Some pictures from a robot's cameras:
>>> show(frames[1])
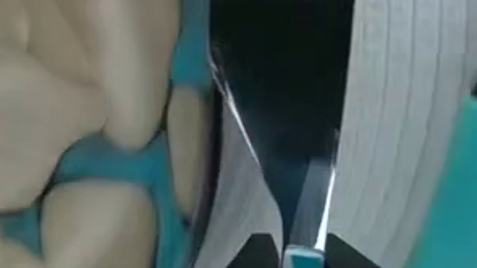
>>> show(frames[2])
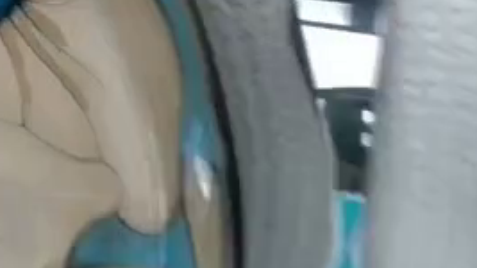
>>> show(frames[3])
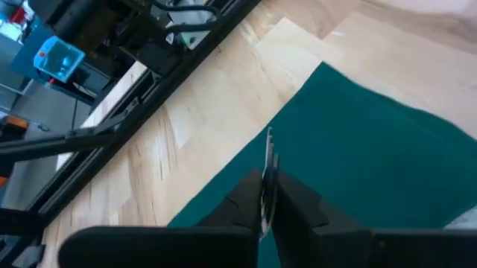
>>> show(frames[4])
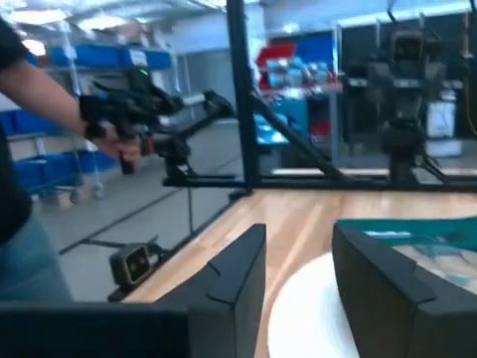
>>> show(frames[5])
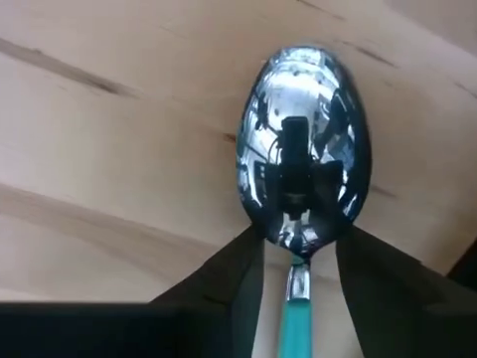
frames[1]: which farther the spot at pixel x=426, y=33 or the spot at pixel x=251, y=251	The spot at pixel x=426, y=33.
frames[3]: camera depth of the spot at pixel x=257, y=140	205 mm.
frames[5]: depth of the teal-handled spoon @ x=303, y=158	86 mm.
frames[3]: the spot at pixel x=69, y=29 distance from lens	232 mm.
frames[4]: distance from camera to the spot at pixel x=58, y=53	3387 mm.
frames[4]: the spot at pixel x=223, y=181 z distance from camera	875 mm.
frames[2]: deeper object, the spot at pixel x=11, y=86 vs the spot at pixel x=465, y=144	The spot at pixel x=11, y=86.
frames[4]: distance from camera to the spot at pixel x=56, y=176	3568 mm.
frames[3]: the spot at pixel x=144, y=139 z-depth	326 mm.
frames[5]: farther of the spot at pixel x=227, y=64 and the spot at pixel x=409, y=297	The spot at pixel x=227, y=64.
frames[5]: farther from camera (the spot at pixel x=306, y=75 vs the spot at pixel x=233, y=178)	The spot at pixel x=233, y=178.
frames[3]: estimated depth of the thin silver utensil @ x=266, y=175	92 mm.
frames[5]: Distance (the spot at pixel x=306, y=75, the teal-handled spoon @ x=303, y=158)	22 mm.
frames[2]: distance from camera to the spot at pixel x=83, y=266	149 mm.
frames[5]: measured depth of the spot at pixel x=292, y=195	89 mm.
